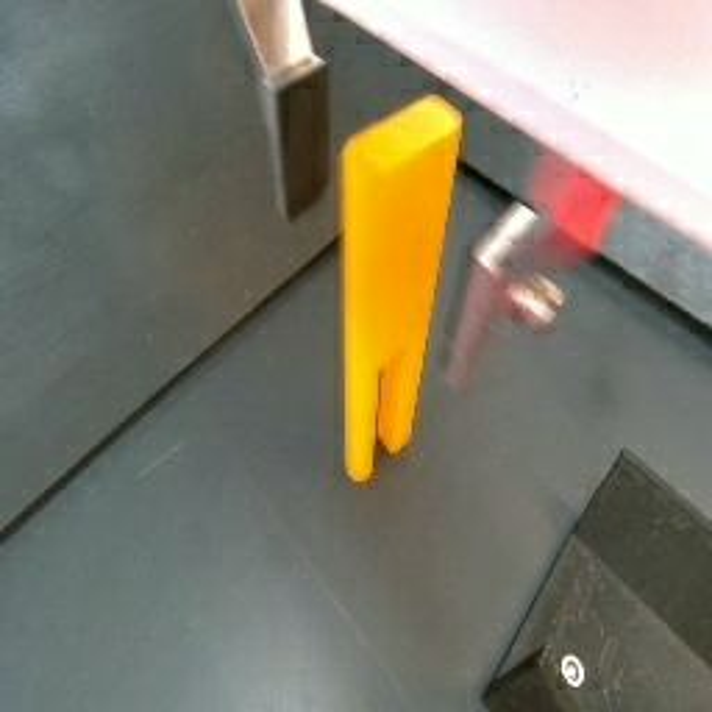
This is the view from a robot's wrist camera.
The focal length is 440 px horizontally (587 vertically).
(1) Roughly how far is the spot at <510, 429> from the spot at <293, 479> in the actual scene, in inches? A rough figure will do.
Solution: 5 in
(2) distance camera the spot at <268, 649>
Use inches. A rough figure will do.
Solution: 8 in
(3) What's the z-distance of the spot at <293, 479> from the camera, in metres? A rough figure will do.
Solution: 0.24 m
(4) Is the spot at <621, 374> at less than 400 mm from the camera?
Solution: yes
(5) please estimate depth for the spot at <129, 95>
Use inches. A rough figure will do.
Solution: 10 in
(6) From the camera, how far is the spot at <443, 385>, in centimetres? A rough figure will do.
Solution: 27 cm
